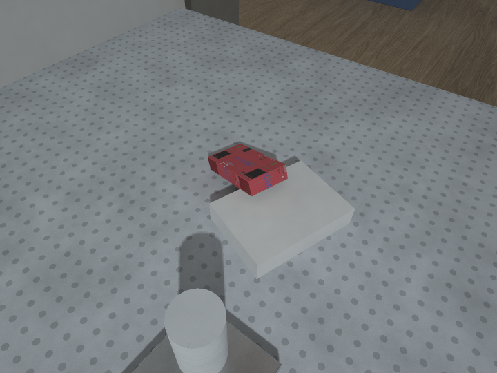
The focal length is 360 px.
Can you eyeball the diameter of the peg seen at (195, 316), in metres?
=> 0.04
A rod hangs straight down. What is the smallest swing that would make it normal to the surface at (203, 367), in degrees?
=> 90
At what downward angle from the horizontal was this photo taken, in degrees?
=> 47
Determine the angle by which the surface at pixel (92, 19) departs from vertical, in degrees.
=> 0
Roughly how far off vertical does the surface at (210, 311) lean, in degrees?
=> 90
